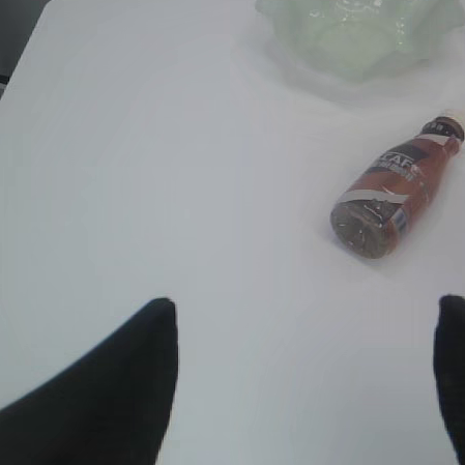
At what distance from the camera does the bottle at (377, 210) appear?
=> 373 mm.
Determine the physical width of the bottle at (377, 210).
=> 52 mm.
